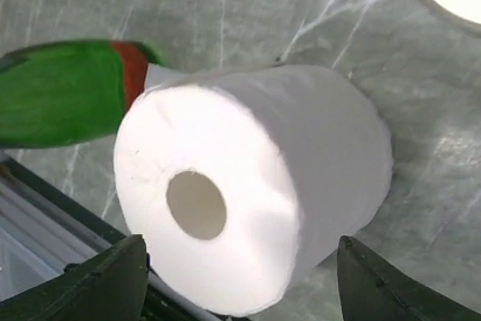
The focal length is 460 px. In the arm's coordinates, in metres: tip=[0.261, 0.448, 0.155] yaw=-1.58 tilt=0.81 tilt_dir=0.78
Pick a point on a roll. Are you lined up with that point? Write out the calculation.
Roll: at (246, 170)
Where the gripper would land if lowered straight down: (314, 205)
Error right in the image ≈ -0.024 m
Error up in the image ≈ 0.013 m
Image right, in the arm's axes = (cos(yaw), sin(yaw)) = (cos(-1.58), sin(-1.58)) = (-0.009, -1.000)
Image up, in the arm's axes = (-sin(yaw), cos(yaw)) = (1.000, -0.009)
Move = error right × image right + error up × image up = -0.024 × (-0.009, -1.000) + 0.013 × (1.000, -0.009) = (0.013, 0.024) m
Target = tip + move = (0.261, 0.448) + (0.013, 0.024) = (0.274, 0.472) m
Length of the move = √(0.013² + 0.024²) = 0.027 m
Lined up (within 0.02 m)? 0.027 ≥ 0.02, so no
